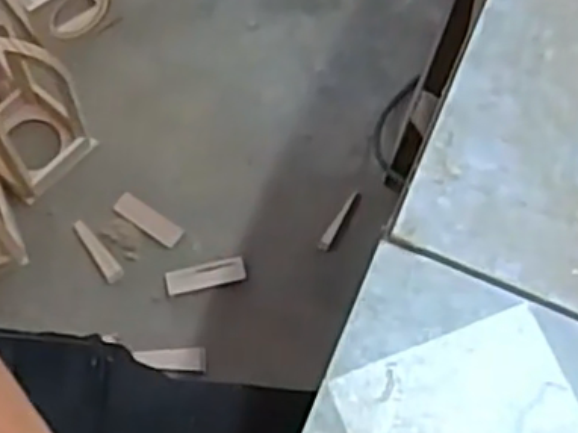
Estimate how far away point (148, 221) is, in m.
1.177
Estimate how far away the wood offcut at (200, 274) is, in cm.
115.1
